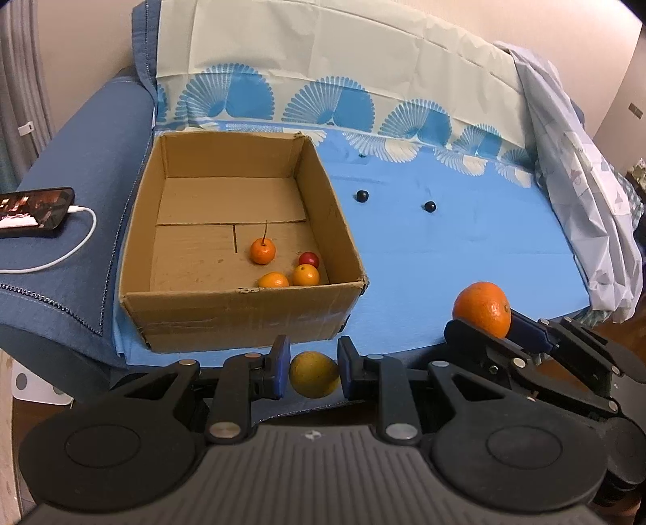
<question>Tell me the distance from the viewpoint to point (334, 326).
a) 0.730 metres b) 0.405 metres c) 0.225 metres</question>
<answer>b) 0.405 metres</answer>
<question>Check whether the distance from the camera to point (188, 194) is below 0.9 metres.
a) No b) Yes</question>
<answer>b) Yes</answer>
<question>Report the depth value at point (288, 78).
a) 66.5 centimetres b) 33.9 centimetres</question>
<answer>a) 66.5 centimetres</answer>
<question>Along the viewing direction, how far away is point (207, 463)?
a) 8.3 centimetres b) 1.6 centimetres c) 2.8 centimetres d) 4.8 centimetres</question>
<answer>d) 4.8 centimetres</answer>
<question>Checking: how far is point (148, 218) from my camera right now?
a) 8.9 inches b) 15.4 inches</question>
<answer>b) 15.4 inches</answer>
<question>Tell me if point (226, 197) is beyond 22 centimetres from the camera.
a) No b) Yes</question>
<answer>b) Yes</answer>
